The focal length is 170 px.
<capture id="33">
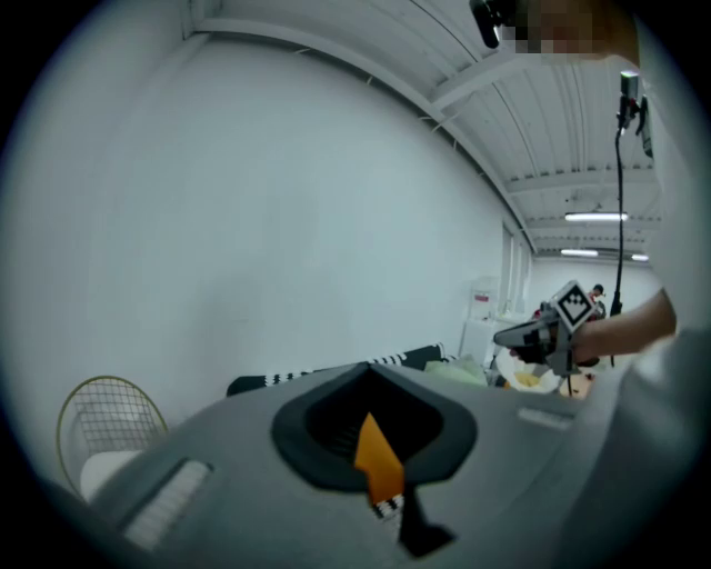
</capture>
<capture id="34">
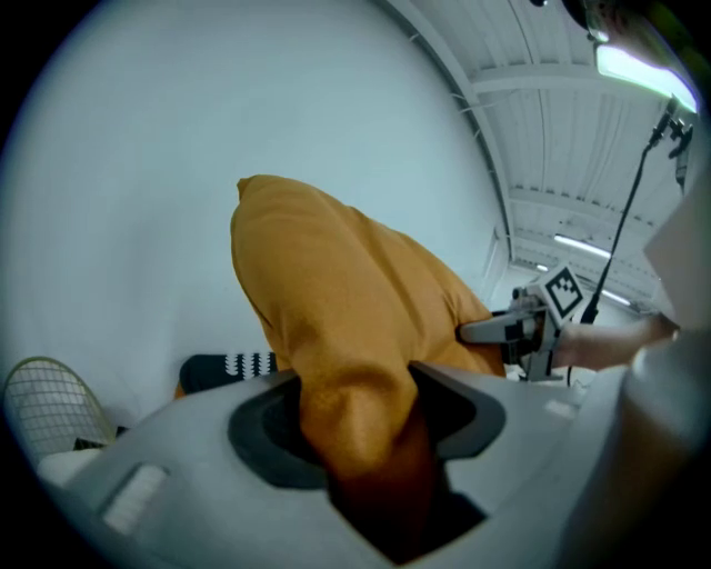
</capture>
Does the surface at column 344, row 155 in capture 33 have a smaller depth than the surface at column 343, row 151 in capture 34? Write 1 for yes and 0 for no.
0

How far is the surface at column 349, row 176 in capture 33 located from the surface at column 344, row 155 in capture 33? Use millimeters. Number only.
163

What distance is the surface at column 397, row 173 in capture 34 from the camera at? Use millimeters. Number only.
889

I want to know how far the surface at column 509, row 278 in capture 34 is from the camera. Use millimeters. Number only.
5126

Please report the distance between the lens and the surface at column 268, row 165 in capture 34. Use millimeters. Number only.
514

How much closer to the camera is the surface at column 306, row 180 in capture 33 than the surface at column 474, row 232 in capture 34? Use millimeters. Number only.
989

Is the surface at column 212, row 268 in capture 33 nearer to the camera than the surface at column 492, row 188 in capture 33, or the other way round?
surface at column 212, row 268 in capture 33

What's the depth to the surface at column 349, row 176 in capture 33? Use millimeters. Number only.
1026

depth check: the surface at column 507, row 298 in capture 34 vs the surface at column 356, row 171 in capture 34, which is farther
surface at column 507, row 298 in capture 34

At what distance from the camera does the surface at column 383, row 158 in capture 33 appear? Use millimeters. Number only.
1149

